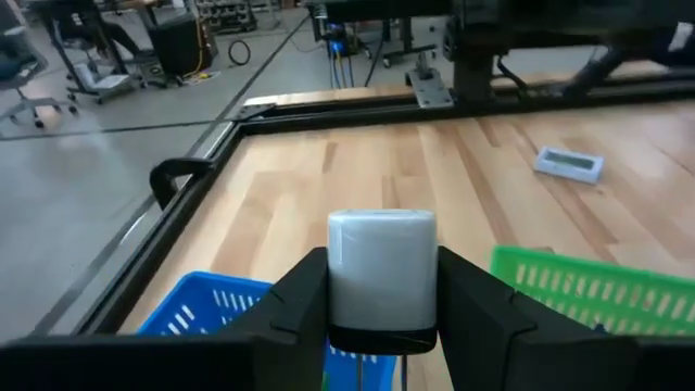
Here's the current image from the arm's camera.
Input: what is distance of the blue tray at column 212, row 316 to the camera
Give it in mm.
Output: 243 millimeters
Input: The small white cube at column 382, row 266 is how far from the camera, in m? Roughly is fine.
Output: 0.08 meters
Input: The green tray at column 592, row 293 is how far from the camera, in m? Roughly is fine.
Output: 0.22 meters
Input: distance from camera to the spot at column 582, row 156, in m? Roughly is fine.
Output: 0.38 meters
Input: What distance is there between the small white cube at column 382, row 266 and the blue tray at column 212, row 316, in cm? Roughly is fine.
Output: 20 centimeters
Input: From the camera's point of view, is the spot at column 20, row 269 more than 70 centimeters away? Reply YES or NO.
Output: YES
